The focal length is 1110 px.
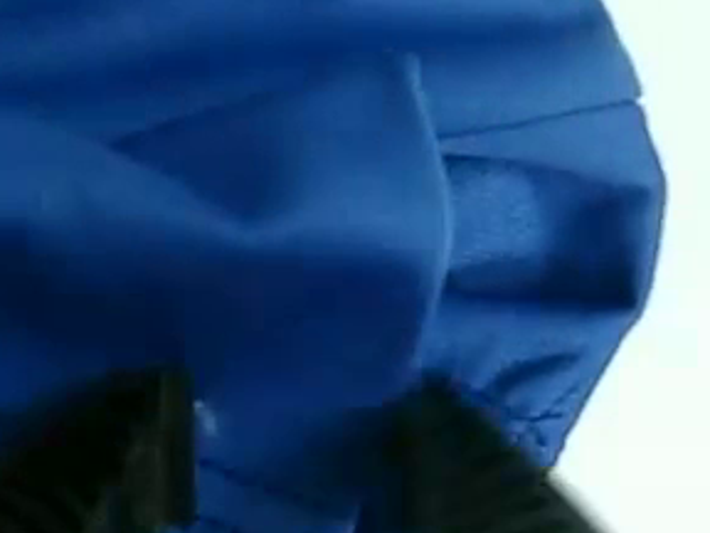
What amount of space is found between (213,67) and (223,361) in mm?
38

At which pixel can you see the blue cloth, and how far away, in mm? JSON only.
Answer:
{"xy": [53, 149], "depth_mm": 136}

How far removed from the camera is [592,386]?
0.509ft

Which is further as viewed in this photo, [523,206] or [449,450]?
[523,206]

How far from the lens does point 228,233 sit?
13.4 cm

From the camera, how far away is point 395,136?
13.7cm

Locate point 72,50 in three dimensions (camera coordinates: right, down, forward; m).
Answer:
(-0.036, -0.027, 0.137)

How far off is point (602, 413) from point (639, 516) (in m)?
0.02

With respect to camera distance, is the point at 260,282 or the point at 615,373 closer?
the point at 260,282

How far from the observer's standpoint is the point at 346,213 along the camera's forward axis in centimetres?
13.3

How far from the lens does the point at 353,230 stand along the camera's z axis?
5.24 inches

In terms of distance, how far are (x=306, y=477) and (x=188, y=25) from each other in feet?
0.20

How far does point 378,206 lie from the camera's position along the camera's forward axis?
0.13 m

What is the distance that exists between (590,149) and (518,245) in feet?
0.05

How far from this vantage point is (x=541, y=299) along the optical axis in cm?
14.9

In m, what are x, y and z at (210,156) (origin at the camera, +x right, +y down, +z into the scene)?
(-0.018, -0.014, 0.138)

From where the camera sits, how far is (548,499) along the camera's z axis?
0.365 ft
